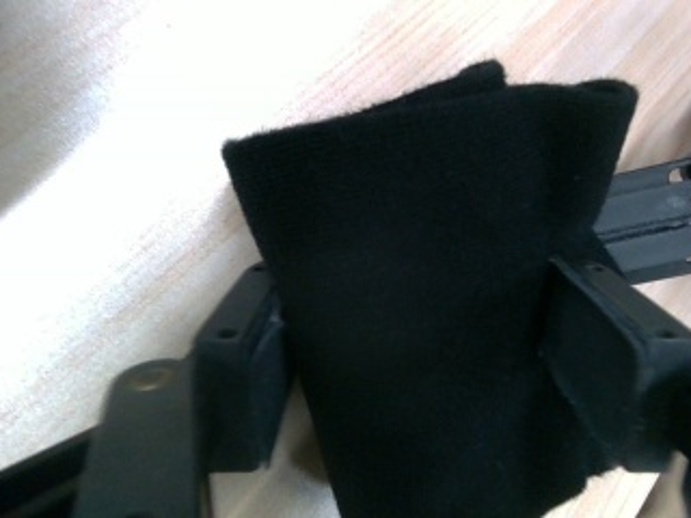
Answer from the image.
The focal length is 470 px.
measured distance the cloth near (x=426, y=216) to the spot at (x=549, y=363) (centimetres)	3.9
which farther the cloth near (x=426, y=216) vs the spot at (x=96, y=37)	spot at (x=96, y=37)
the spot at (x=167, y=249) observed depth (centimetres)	9.9
